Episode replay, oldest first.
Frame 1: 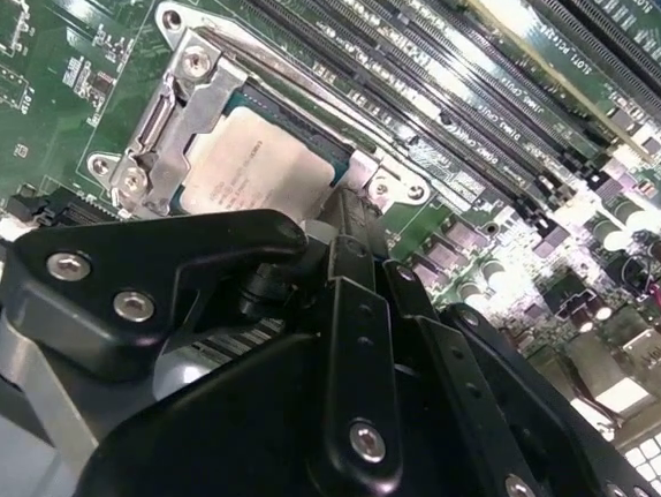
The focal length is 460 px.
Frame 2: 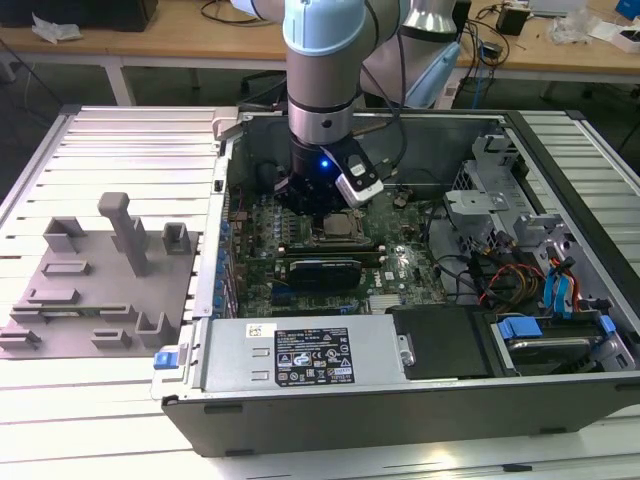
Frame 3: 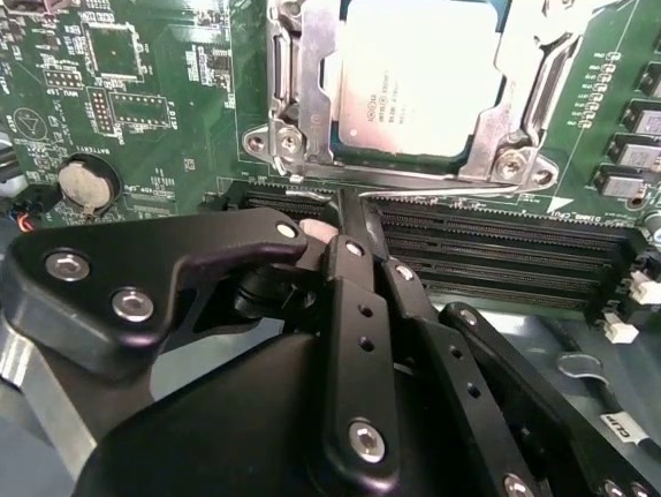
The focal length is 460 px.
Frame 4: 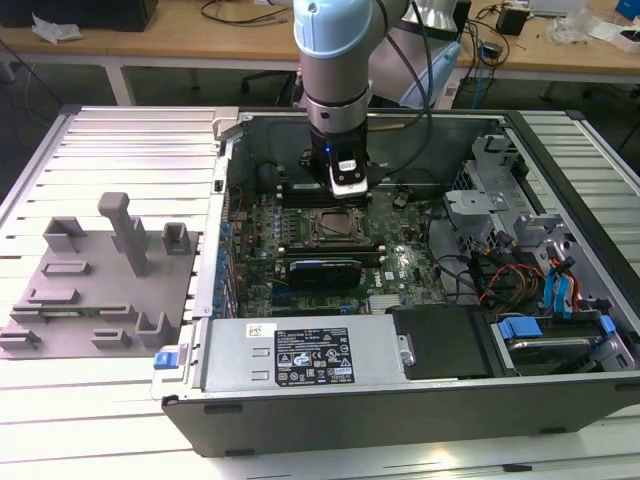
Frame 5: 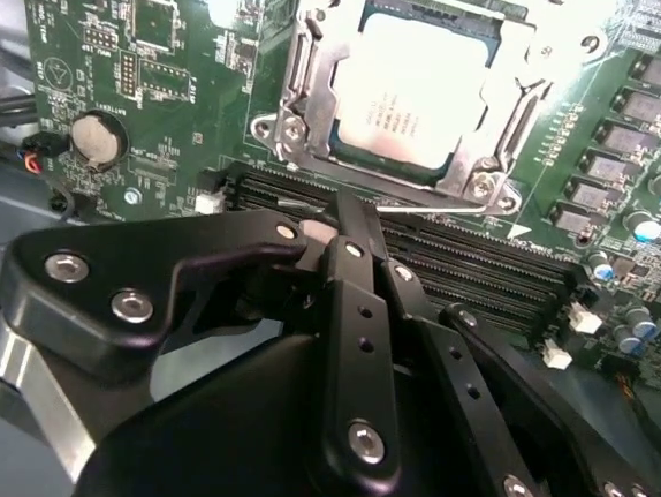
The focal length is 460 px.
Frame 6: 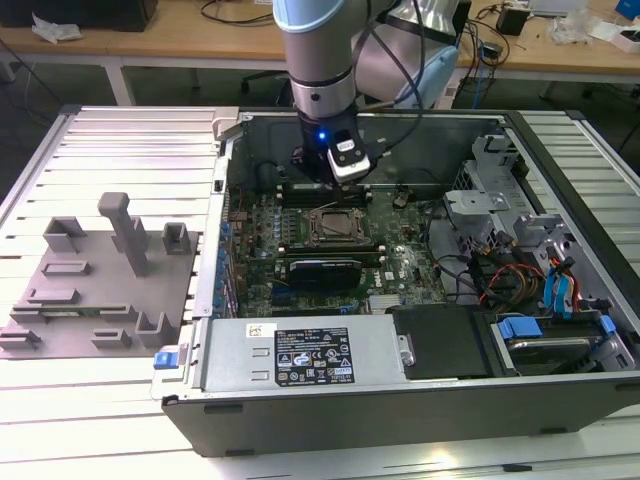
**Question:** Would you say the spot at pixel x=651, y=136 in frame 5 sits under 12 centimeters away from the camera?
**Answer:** no

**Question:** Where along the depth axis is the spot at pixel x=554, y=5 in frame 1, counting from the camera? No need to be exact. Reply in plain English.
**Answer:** From where the picture was taken, the spot at pixel x=554, y=5 in frame 1 is about 13 centimeters away.

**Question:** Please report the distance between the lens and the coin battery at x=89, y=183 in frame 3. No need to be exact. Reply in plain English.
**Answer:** The depth of the coin battery at x=89, y=183 in frame 3 is 17 centimeters.

